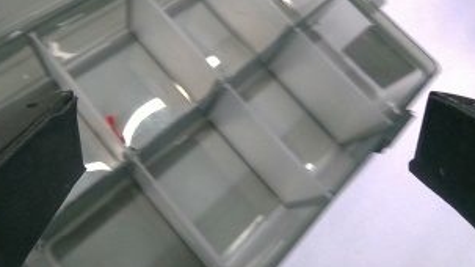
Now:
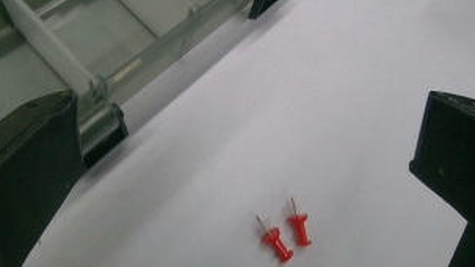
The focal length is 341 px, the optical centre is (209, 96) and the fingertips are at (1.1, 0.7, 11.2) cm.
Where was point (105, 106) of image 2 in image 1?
out of view
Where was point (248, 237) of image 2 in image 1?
out of view
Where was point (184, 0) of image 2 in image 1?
[313, 182]
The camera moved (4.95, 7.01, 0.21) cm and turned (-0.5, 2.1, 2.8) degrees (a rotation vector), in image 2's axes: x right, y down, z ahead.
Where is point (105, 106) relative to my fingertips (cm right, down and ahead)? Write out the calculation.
Match in image 1: out of view, so can't triangulate
Depth ≈ 12.0 cm
Right of the camera = (x - centre x) * depth / focal length = (105 - 209) * 12.0 / 341 = -3.7 cm
Down from the camera = (y - centre y) * depth / focal length = (106 - 96) * 12.0 / 341 = 0.4 cm
From the fingertips = (right, down, depth) - fingertips = (-3.7, 0.4, 12.0) - (1.1, 0.7, 11.2) = (-4.8, -0.3, 0.8) cm
Between the fingers? maybe
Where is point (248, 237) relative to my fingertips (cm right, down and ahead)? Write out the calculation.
Match in image 1: out of view, so can't triangulate
Depth ≈ 14.9 cm
Right of the camera = (x - centre x) * depth / focal length = (248 - 209) * 14.9 / 341 = 1.7 cm
Down from the camera = (y - centre y) * depth / focal length = (237 - 96) * 14.9 / 341 = 6.2 cm
From the fingertips = (right, down, depth) - fingertips = (1.7, 6.2, 14.9) - (1.1, 0.7, 11.2) = (0.6, 5.5, 3.7) cm
Between the fingers? no
